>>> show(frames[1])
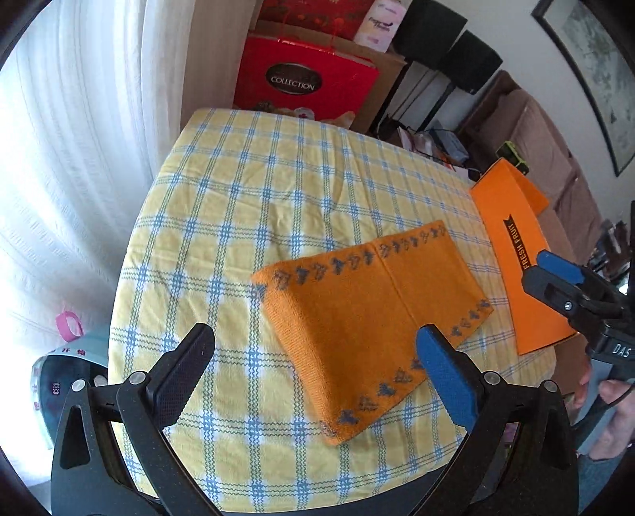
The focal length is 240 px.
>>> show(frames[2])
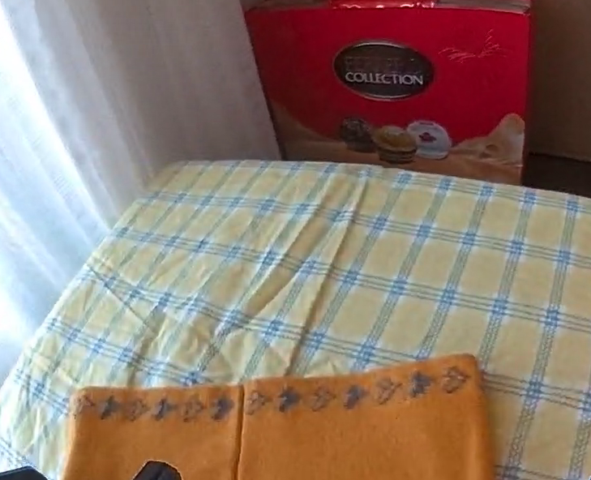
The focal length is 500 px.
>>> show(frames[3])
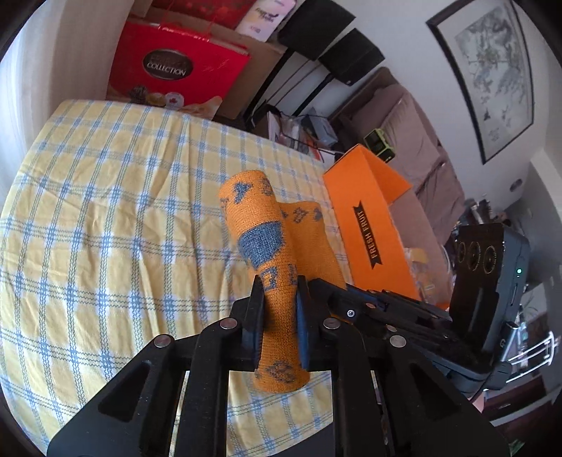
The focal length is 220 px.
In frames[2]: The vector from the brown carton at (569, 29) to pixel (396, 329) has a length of 44.6cm.
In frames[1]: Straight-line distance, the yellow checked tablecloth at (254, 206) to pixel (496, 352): 30.3cm.
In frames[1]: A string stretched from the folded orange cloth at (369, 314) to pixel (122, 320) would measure 18.0cm.
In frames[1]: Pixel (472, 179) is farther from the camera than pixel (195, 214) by 54.9cm.
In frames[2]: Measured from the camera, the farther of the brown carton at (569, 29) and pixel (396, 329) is the brown carton at (569, 29).
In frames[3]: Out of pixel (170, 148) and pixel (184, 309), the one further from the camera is pixel (170, 148).
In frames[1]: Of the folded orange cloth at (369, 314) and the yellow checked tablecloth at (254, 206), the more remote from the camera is the yellow checked tablecloth.
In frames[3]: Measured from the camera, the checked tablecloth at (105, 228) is 13.9cm away.
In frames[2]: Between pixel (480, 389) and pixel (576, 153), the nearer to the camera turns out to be pixel (480, 389).
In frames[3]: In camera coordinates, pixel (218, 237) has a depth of 20.4cm.
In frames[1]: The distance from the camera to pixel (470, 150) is 80.1cm.
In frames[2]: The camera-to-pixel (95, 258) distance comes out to 37.9cm.
